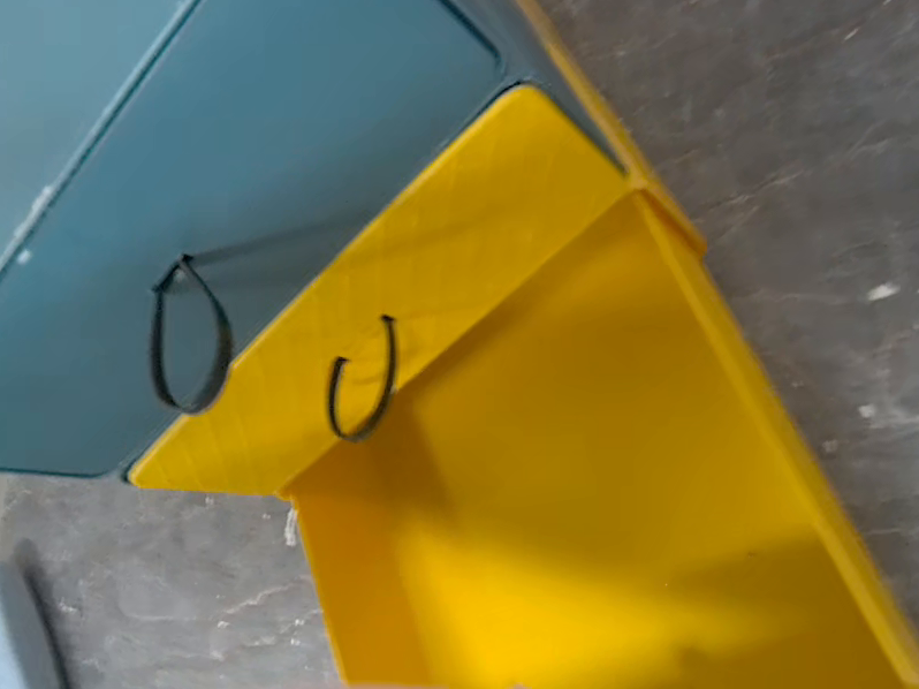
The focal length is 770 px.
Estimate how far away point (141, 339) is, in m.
0.215
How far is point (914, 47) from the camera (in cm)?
27.1
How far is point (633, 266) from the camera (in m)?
0.320
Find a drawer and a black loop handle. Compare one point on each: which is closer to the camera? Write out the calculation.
Drawer: at (522, 181), depth ≈ 22.2 cm
Black loop handle: at (184, 267), depth ≈ 19.7 cm
Depths: 19.7 < 22.2
Closer: black loop handle
